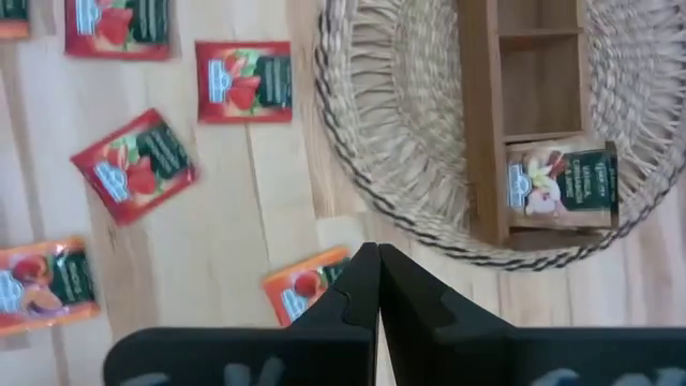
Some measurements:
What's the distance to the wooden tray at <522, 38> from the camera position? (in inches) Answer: approximately 10.3 inches
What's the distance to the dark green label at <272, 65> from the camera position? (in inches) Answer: approximately 11.2 inches
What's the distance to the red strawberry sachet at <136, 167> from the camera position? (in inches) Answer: approximately 10.8 inches
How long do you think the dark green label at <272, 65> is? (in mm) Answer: approximately 40 millimetres
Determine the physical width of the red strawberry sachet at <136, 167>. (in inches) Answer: approximately 2.9 inches
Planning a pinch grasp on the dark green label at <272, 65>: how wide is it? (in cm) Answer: approximately 2.4 centimetres
